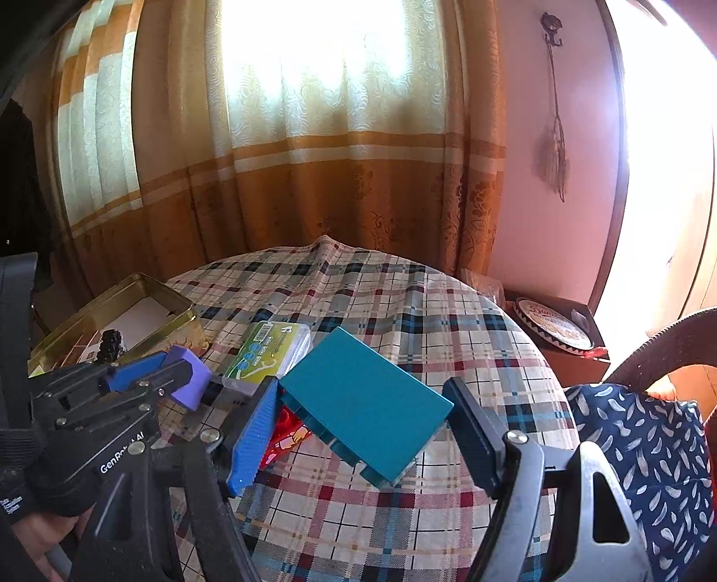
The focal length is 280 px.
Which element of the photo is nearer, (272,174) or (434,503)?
(434,503)

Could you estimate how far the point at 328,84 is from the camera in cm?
48.3

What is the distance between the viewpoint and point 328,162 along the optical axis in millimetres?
563

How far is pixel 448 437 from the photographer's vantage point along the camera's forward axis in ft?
0.52

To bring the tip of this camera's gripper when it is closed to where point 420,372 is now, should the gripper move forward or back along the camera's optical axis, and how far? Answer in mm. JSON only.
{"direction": "forward", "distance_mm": 81}

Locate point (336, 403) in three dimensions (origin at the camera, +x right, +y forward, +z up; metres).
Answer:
(-0.010, 0.102, -0.036)

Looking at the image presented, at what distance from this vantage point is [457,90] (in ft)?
1.27

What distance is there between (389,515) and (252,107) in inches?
30.03

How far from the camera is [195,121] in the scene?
0.52 m

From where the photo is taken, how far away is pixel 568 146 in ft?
1.59

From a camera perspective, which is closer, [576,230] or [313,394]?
[313,394]

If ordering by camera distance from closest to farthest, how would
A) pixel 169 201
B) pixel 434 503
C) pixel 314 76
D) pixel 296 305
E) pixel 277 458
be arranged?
pixel 434 503 < pixel 277 458 < pixel 296 305 < pixel 314 76 < pixel 169 201

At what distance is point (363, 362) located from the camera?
11.3 centimetres

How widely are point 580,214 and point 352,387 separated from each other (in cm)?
86.4

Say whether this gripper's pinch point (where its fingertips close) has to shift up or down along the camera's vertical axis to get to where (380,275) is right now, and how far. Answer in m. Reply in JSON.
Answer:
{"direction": "up", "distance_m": 0.077}

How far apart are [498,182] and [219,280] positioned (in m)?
0.56

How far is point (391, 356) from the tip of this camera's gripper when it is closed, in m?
0.10

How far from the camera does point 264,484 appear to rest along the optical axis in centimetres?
13.9

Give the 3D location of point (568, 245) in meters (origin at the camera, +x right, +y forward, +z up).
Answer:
(0.625, 0.646, 0.191)

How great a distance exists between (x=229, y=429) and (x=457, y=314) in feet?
0.76

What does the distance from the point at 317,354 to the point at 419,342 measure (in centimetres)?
14.0

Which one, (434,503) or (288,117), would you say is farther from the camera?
(288,117)

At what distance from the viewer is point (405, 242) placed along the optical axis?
0.66 metres

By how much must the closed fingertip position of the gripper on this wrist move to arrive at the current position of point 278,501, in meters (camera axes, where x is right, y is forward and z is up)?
(-0.051, 0.001, -0.079)

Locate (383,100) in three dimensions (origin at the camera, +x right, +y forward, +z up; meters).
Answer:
(0.049, 0.488, 0.468)

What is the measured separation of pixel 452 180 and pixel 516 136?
282mm

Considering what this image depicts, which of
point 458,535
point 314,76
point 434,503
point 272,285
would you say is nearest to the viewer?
point 458,535
